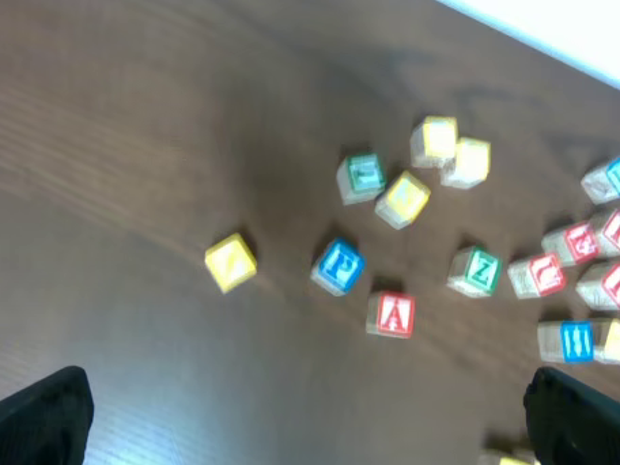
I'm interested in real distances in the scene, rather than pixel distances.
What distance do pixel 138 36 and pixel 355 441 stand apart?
0.395 m

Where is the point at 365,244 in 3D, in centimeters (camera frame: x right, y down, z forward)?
(4.8, 1.0, 39.2)

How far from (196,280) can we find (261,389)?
102 millimetres

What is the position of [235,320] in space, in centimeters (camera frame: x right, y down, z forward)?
(-6.0, 7.1, 35.8)

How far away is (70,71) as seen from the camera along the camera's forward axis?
14.67 inches

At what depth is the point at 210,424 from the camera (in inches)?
13.31

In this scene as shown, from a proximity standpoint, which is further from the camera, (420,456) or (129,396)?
(420,456)

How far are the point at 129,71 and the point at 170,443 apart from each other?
0.310 metres

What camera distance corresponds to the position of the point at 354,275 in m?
0.354

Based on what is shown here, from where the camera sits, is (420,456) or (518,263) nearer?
(420,456)

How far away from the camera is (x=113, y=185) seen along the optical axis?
36.0cm

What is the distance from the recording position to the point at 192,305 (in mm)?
354

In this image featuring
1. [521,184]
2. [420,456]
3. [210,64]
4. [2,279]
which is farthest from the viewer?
[521,184]

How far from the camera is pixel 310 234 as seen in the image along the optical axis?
0.384m

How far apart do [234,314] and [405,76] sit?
0.919 feet

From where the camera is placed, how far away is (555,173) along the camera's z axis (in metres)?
0.448

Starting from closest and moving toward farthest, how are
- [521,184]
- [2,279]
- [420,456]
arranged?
1. [2,279]
2. [420,456]
3. [521,184]

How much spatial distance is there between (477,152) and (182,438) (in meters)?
0.344

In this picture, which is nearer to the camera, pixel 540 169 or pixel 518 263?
pixel 518 263

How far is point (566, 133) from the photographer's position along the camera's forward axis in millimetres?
460

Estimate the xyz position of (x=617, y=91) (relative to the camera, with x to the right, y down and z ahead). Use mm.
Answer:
(339, -155, 487)

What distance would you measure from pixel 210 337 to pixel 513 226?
299mm

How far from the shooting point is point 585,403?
7.7cm
